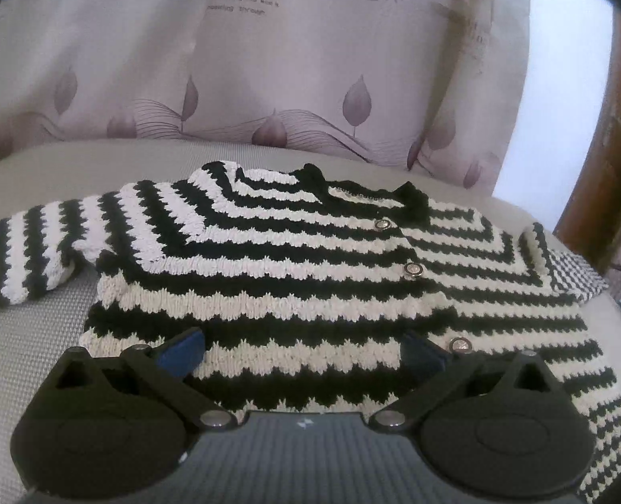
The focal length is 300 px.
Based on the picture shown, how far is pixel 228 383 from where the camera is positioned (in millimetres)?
127

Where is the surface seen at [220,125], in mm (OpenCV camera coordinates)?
(-134, -190, 410)

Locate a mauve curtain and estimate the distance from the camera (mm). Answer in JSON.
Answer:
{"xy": [267, 74], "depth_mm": 383}

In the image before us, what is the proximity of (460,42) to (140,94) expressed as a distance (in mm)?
525

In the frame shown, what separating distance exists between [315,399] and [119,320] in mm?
111

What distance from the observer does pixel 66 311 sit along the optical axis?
0.132 m

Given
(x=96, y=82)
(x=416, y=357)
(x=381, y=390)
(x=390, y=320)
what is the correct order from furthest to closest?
(x=96, y=82) → (x=390, y=320) → (x=381, y=390) → (x=416, y=357)

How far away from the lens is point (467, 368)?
3.05 inches

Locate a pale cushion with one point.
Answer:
[32,333]

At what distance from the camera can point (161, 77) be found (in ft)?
1.155

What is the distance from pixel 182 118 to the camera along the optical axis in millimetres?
391

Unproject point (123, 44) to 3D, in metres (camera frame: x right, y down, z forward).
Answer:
(-0.283, -0.320, 0.307)

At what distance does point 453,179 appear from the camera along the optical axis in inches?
21.41

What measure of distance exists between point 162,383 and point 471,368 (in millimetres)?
90

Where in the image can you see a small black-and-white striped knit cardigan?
[308, 282]

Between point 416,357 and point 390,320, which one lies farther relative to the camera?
point 390,320

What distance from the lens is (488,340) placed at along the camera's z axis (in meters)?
0.178

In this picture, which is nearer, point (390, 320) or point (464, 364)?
point (464, 364)

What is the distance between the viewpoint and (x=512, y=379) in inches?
2.58

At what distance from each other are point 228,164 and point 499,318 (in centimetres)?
29.6
